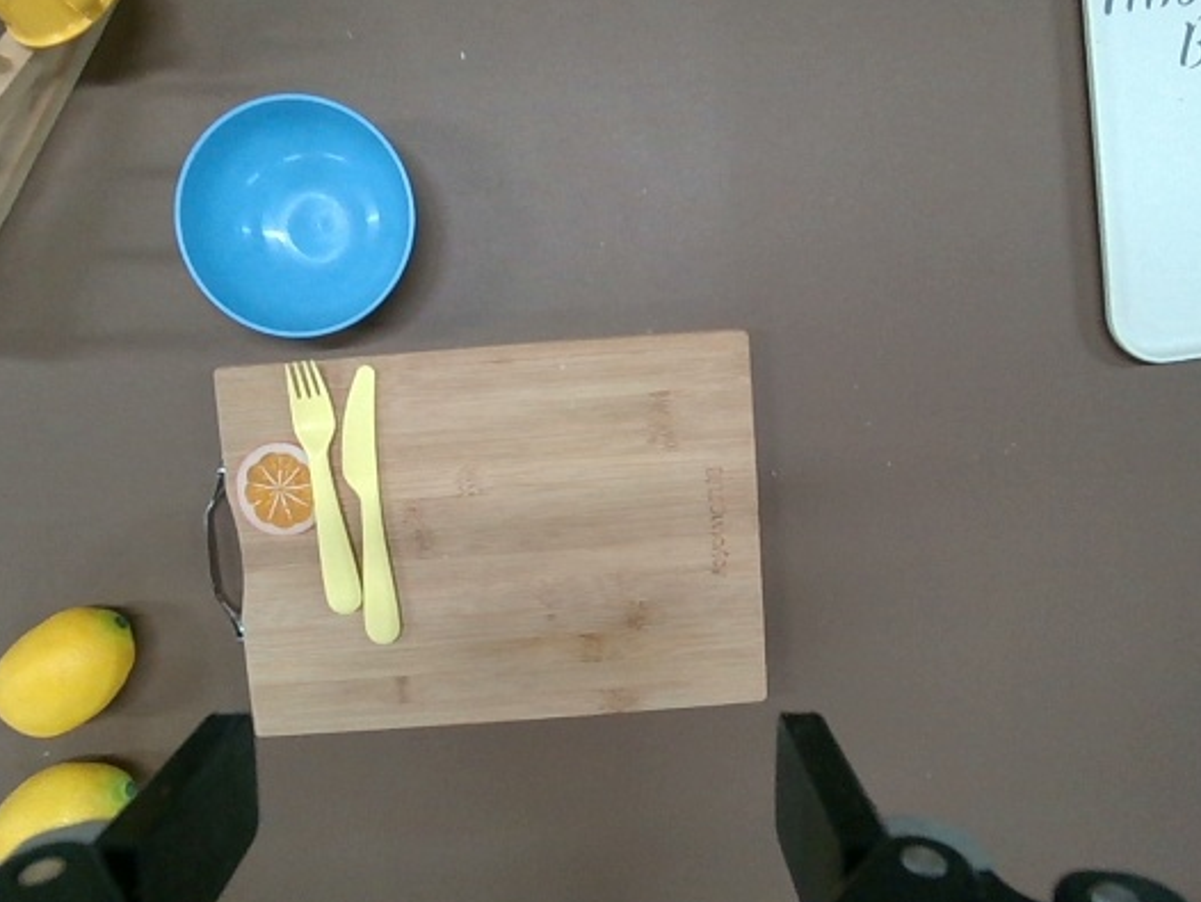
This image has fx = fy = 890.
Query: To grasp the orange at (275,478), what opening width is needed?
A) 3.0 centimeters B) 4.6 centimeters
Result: B) 4.6 centimeters
